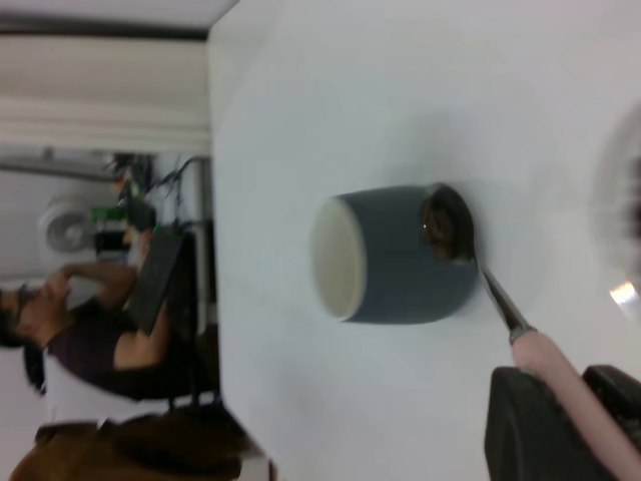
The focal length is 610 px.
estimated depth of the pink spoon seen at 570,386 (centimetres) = 12.2
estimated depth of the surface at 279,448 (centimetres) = 76.1
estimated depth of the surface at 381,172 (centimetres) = 49.3
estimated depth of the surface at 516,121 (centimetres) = 35.3
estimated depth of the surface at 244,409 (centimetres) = 88.4
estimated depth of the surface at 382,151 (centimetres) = 48.9
